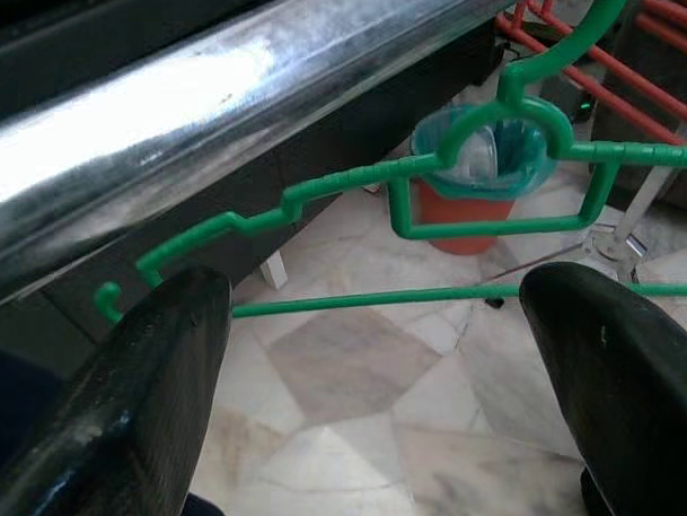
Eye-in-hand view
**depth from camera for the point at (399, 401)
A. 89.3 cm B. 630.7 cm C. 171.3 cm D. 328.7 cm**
A. 89.3 cm

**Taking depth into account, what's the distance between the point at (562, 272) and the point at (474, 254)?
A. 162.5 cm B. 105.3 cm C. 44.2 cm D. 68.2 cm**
B. 105.3 cm

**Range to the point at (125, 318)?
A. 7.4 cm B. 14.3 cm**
A. 7.4 cm

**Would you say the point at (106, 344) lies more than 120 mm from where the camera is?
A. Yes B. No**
B. No

